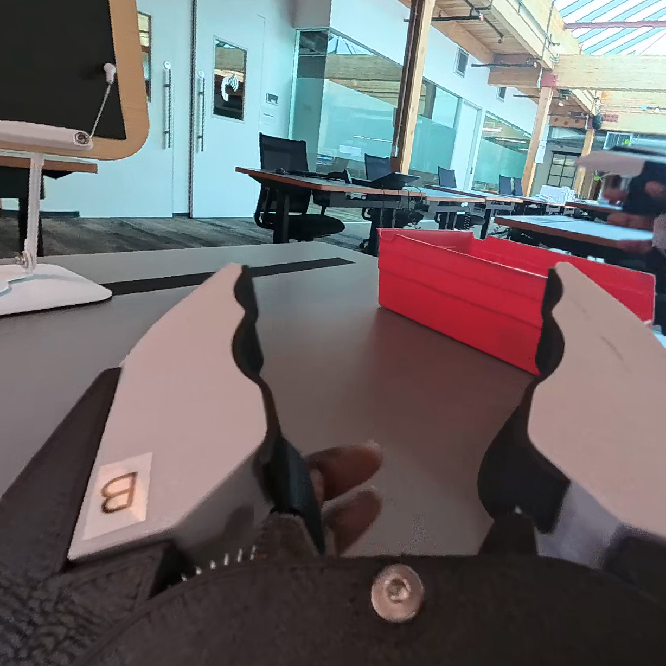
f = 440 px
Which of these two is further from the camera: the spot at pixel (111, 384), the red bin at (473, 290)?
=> The red bin at (473, 290).
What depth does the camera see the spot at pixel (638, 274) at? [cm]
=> 45.9 cm.
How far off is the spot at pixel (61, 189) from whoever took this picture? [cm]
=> 439.8 cm.
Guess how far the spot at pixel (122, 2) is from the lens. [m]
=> 0.480 m.
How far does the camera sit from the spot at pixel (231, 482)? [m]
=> 0.071 m.
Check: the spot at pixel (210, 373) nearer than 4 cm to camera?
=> Nope.
